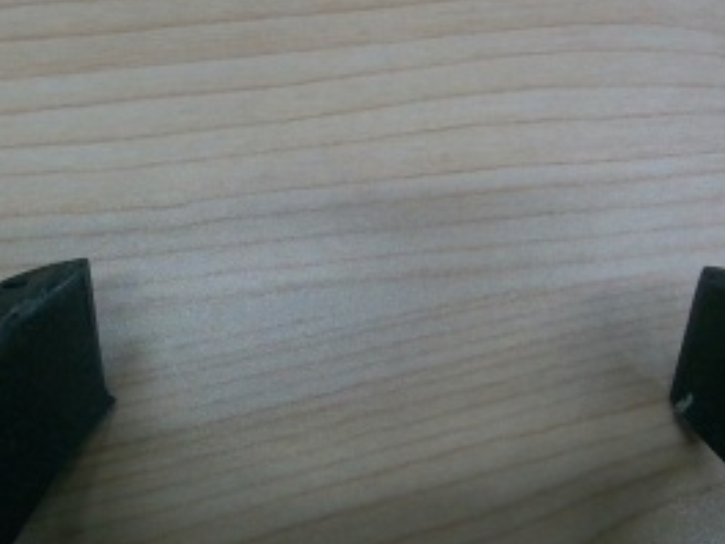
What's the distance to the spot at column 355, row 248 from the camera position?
107 mm.
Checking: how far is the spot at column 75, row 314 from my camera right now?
74 mm.
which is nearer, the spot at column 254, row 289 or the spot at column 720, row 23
The spot at column 254, row 289.
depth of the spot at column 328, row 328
101 mm.
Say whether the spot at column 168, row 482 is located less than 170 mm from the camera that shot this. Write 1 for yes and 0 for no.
1
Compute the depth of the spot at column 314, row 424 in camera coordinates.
94 mm.
